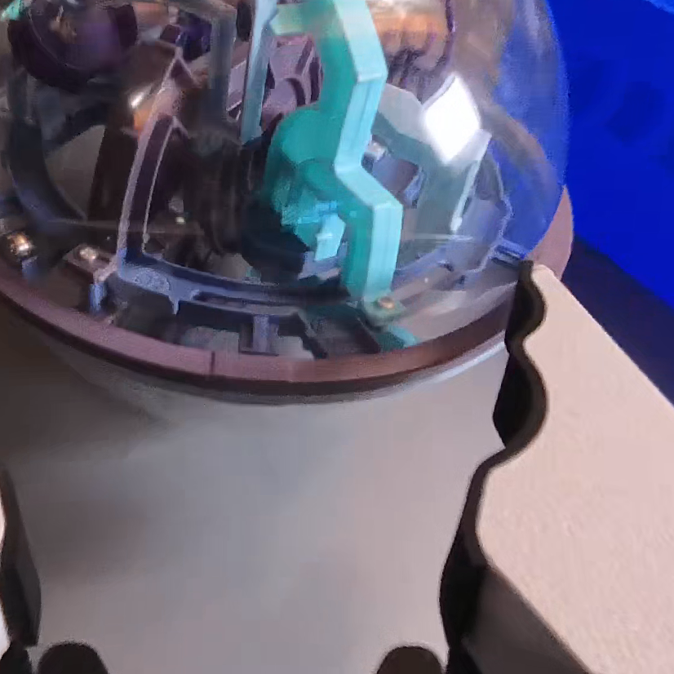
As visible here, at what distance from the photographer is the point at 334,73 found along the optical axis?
0.11 m

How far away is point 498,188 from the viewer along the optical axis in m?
0.13

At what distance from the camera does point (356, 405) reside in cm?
23.2

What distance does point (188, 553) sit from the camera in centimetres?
18.7

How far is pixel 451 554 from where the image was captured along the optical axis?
8.2 cm

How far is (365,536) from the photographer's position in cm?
20.3

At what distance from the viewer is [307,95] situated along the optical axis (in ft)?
0.37

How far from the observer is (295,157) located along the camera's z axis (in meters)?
0.11

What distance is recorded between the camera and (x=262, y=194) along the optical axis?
0.375 feet

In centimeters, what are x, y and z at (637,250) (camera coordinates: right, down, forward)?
(12.4, -3.8, 29.9)
